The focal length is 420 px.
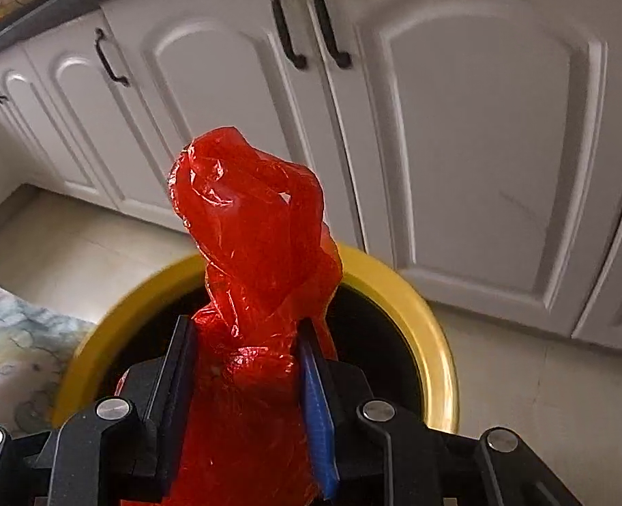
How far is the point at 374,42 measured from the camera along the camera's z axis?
0.428 metres

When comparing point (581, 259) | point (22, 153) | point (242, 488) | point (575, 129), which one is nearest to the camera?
point (242, 488)

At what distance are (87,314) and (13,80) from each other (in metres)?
0.720

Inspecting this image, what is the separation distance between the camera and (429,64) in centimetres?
41.7

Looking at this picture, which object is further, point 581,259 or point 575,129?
point 581,259

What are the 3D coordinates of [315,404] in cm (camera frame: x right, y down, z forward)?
(0.2, 3.5, 9.2)

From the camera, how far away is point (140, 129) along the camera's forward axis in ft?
2.567

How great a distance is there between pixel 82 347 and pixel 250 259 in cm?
24.8

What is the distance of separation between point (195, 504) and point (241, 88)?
577 mm

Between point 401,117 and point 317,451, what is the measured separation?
470 millimetres

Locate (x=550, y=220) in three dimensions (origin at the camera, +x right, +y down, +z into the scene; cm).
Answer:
(31.5, -3.7, 48.3)

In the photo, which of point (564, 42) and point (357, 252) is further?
point (564, 42)

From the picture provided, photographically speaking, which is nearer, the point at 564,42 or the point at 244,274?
the point at 244,274

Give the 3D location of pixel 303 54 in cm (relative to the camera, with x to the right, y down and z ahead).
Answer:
(-0.4, -24.6, 48.4)

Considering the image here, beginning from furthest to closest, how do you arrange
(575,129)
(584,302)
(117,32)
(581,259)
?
(117,32) → (584,302) → (581,259) → (575,129)

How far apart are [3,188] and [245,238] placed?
6.244ft

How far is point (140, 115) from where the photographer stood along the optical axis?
74.4 centimetres

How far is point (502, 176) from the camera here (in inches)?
18.80

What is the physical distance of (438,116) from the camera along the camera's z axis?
463 millimetres

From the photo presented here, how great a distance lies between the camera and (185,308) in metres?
0.333

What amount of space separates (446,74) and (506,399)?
0.537 meters

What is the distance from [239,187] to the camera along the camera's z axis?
11.1 cm

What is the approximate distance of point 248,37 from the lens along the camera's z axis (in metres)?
0.500
